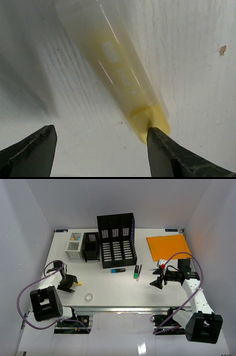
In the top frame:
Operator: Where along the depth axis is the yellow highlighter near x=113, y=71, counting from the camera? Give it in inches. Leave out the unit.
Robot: 4.9
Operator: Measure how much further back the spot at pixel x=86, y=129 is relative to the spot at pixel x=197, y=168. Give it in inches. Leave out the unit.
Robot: 3.5
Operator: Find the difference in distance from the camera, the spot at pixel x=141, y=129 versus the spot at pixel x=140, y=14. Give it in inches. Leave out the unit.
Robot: 1.4
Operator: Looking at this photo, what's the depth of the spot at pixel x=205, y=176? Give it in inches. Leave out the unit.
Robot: 2.8
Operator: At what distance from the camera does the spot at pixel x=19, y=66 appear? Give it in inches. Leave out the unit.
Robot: 4.8
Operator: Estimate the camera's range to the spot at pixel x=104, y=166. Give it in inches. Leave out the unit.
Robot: 8.4
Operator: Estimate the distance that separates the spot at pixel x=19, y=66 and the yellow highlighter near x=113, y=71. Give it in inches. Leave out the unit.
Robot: 1.9
